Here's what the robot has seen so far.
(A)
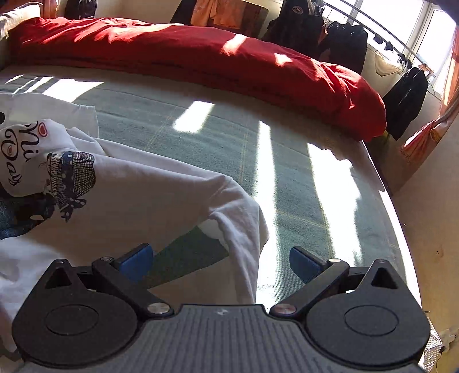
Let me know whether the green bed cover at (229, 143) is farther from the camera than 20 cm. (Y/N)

Y

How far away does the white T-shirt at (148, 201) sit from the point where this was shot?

~16.2 cm

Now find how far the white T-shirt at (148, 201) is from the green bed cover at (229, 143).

~25.9 cm

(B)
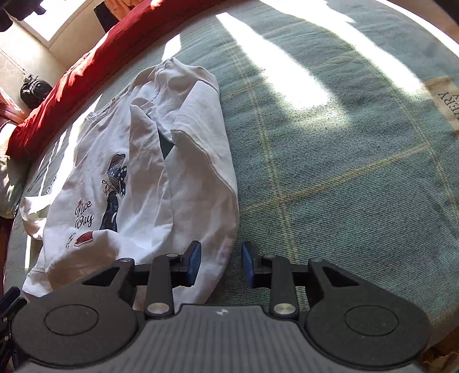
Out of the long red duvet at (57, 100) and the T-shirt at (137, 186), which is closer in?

the T-shirt

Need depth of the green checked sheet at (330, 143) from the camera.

~17.0 cm

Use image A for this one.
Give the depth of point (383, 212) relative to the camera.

~42.0 cm

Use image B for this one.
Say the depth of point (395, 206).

~12.7 cm

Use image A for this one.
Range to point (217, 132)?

~40.5 cm

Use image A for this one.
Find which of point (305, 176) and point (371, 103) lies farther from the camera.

point (371, 103)

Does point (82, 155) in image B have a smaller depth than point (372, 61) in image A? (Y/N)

Y

